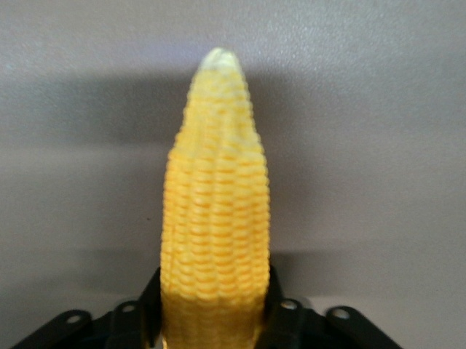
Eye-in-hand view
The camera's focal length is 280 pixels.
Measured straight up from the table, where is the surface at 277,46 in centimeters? about 0.0 centimeters
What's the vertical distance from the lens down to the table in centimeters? about 12.8 centimeters
